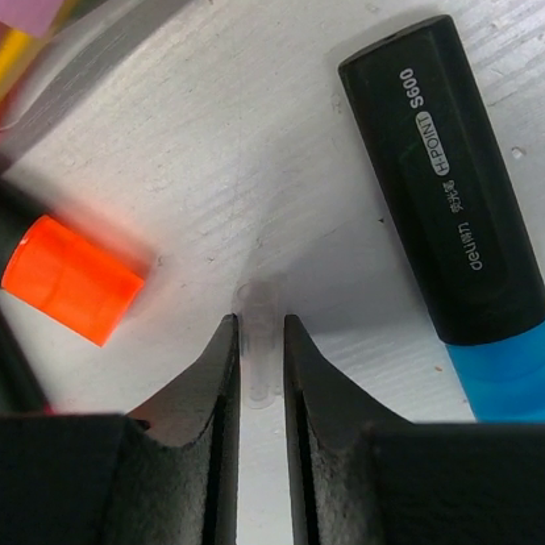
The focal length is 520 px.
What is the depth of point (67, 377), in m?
0.18
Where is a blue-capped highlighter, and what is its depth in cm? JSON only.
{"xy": [410, 84], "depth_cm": 10.1}
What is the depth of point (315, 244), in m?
0.14
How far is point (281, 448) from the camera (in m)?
0.18
